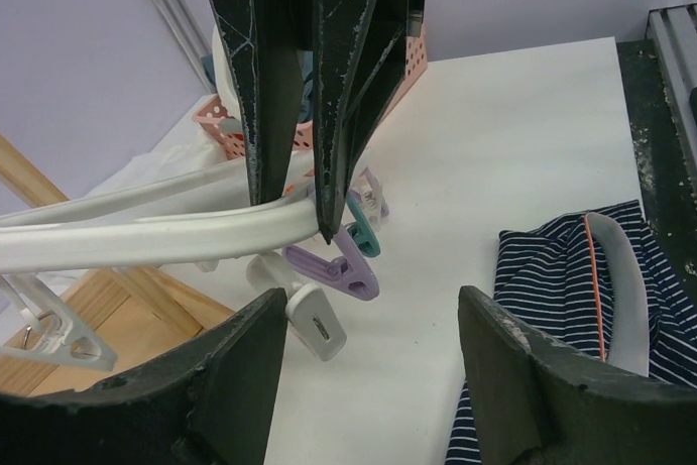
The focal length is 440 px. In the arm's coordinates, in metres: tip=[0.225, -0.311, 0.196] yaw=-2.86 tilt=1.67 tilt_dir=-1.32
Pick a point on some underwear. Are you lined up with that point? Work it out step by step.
Underwear: at (569, 292)
Where the gripper would land, going straight down: (465, 464)
Error right in the image ~ 0.093 m
Error up in the image ~ 0.106 m
Image right, in the arm's axes = (cos(yaw), sin(yaw)) = (cos(-2.86), sin(-2.86)) = (-0.961, -0.278)
Image up, in the arm's axes = (-sin(yaw), cos(yaw)) = (0.278, -0.961)
Move = error right * image right + error up * image up = 0.093 * (-0.961, -0.278) + 0.106 * (0.278, -0.961) = (-0.060, -0.128) m
Target = tip + move = (0.225, -0.311) + (-0.060, -0.128) = (0.165, -0.439) m
Distance to move = sqrt((-0.060)**2 + (-0.128)**2) = 0.141 m
Lined up (within 0.02 m)? 0.141 >= 0.02, so no
